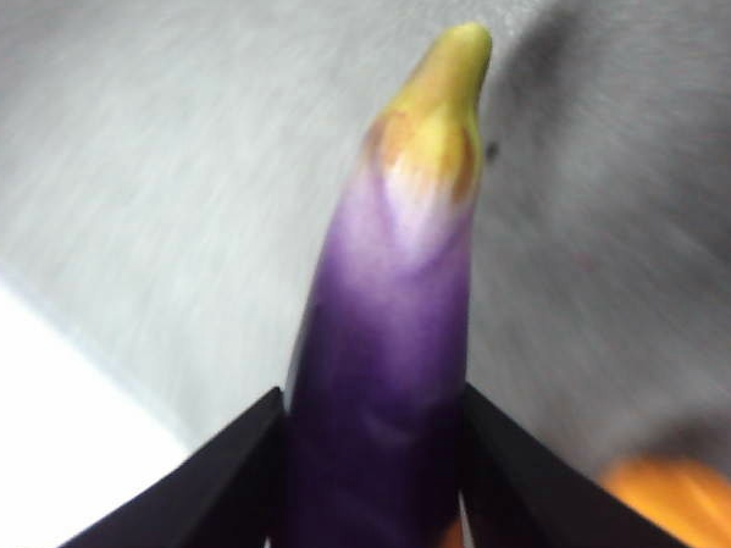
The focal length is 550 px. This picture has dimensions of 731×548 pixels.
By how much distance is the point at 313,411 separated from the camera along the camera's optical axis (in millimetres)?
91

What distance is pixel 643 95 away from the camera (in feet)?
0.481

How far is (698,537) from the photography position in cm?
13.3

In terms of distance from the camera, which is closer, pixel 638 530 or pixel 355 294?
pixel 638 530

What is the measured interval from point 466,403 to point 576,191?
0.079 meters

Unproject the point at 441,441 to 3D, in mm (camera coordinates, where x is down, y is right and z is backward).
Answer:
(28, 13, -92)

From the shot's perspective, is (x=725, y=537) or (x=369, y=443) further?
(x=725, y=537)

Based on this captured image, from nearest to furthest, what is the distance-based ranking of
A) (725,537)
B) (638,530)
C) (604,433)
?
(638,530) → (725,537) → (604,433)

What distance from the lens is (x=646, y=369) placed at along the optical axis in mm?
161

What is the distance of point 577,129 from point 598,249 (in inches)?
1.34

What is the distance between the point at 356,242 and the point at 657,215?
0.103m

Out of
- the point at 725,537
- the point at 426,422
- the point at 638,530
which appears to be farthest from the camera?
the point at 725,537

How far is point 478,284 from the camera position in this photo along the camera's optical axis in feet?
0.549

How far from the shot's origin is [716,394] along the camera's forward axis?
0.518 ft

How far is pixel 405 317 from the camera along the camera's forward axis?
0.290ft

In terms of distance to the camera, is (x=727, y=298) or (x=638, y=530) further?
(x=727, y=298)

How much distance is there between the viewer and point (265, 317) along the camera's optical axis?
186 mm

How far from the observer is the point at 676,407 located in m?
0.161

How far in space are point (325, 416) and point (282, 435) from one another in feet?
0.081

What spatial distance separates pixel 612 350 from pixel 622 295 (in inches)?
0.66

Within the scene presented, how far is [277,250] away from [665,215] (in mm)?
115

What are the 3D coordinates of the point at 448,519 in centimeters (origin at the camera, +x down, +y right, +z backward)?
(4.1, 1.4, -9.3)

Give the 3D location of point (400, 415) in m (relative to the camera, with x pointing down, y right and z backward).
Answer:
(0.023, 0.006, -0.088)
